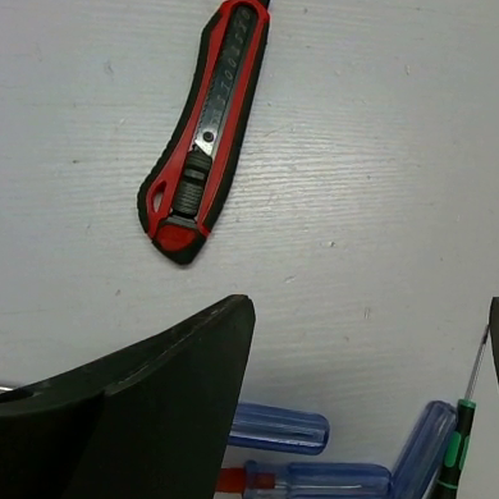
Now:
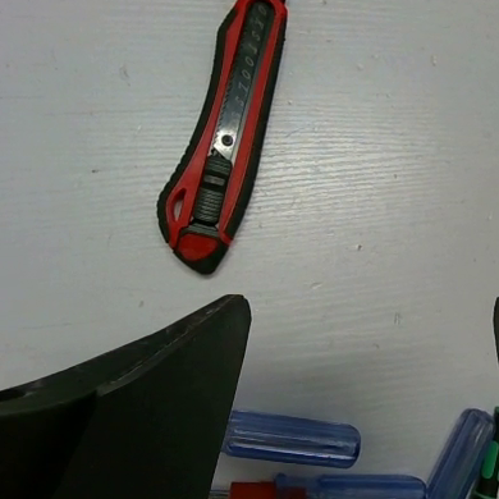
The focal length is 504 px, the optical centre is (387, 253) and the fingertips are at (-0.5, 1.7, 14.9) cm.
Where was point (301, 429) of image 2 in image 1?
[271, 417]
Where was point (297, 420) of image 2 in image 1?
[268, 408]
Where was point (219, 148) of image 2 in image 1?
[200, 143]
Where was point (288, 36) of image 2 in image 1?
[270, 40]
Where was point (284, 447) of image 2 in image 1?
[255, 433]
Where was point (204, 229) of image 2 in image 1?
[183, 221]
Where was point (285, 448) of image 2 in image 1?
[256, 435]
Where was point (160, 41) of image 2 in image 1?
[145, 39]
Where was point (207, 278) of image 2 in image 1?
[185, 269]
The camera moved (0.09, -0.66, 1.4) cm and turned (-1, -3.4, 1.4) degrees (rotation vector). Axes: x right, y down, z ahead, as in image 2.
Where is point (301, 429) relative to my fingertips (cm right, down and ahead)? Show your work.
Match in image 1: (271, 417)
Lens distortion: small
Without the rotation = (271, 417) rotated by (1, 3.4, -1.4) degrees = (306, 408)
Parallax in y = 408 - 429 = -21 px
Pixels from centre = 408 - 253 = 155 px
Depth = (focal length * move down - pixels from centre * move ahead) / parallax = (504 * (-0.66) - 155 * 1.4) / (-21) = (-332.64 - 217) / (-21) = -549.64 / (-21) = 26.2 cm
Right of the camera = (x - centre x) * depth / focal length = (301 - 387) * 26.2 / 504 = -4.5 cm
Down from the camera = (y - centre y) * depth / focal length = (429 - 253) * 26.2 / 504 = 9.1 cm
Offset = (right, down, depth) - fingertips = (-4.5, 9.1, 26.2) - (-0.5, 1.7, 14.9) = (-4.0, 7.4, 11.3) cm
Would the fingertips close on that exact spot? no
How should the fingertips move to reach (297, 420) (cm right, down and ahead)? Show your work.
Match in image 1: (268, 408)
Lens distortion: small
Without the rotation = (268, 408) rotated by (1, 3.4, -1.4) degrees = (303, 399)
Parallax in y = 399 - 420 = -21 px
Pixels from centre = 399 - 253 = 146 px
Depth = (focal length * move down - pixels from centre * move ahead) / parallax = (504 * (-0.66) - 146 * 1.4) / (-21) = (-332.64 - 204.4) / (-21) = -537.04 / (-21) = 25.6 cm
Right of the camera = (x - centre x) * depth / focal length = (297 - 387) * 25.6 / 504 = -4.6 cm
Down from the camera = (y - centre y) * depth / focal length = (420 - 253) * 25.6 / 504 = 8.5 cm
Offset = (right, down, depth) - fingertips = (-4.6, 8.5, 25.6) - (-0.5, 1.7, 14.9) = (-4.1, 6.8, 10.7) cm
Would the fingertips close on that exact spot? no
